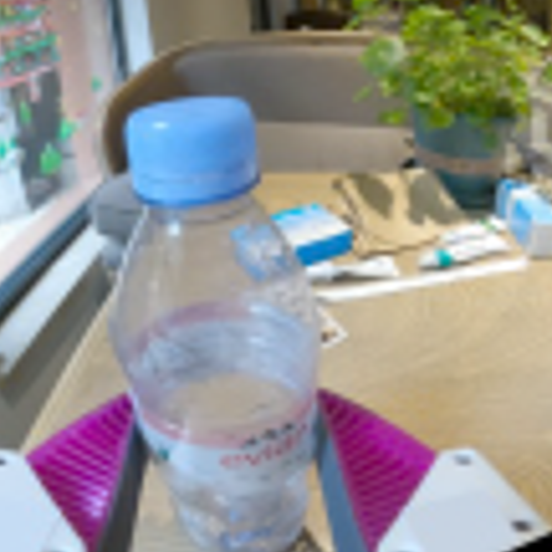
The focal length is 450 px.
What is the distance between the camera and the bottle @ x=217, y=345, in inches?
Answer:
around 3.8 in
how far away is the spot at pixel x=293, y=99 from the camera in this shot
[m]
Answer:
around 1.451 m
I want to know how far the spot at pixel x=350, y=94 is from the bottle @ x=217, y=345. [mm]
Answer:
around 1501 mm
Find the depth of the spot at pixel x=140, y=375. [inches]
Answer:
around 4.0 in
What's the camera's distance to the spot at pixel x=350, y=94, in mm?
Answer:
around 1432 mm
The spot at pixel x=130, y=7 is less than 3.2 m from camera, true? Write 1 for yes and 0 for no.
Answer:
1
